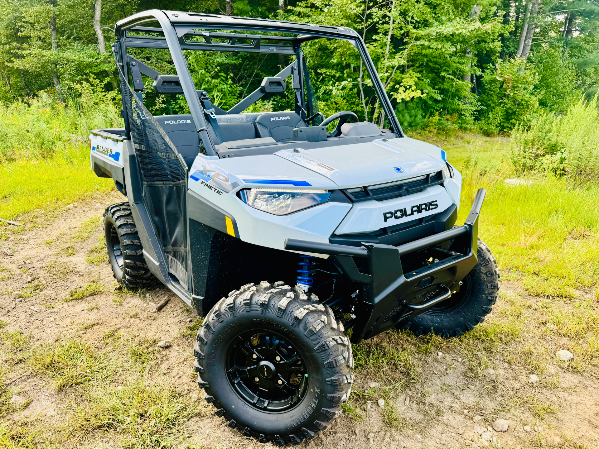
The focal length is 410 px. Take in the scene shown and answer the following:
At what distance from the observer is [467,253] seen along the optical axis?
2.18 meters

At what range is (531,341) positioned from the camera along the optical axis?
2.94 metres

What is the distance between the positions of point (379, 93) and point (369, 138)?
40 centimetres

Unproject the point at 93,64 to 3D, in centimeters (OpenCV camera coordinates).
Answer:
(-711, -551, 1409)

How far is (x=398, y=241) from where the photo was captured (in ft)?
6.66

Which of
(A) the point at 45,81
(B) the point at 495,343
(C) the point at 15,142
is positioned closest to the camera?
(B) the point at 495,343

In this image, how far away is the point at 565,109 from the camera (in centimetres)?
1356

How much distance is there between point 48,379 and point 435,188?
2.58 meters

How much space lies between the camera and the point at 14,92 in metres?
21.2

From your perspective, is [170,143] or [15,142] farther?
[15,142]

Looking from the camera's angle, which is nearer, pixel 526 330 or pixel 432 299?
pixel 432 299

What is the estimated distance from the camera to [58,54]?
13.6 metres

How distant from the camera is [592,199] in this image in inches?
194

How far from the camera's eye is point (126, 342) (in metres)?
2.88

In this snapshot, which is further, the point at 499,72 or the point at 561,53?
the point at 561,53

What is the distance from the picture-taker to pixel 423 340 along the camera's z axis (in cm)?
292

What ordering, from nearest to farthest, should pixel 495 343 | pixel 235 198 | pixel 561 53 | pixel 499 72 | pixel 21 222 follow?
pixel 235 198 < pixel 495 343 < pixel 21 222 < pixel 499 72 < pixel 561 53

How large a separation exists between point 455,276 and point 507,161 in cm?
483

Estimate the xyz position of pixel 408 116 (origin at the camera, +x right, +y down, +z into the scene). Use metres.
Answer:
(3.25, -3.22, 12.16)

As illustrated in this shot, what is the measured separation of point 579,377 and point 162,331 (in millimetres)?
2852

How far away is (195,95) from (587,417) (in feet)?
9.17

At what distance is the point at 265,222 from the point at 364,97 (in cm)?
840

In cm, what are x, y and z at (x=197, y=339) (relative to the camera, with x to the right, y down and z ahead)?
(-52, 59, 211)
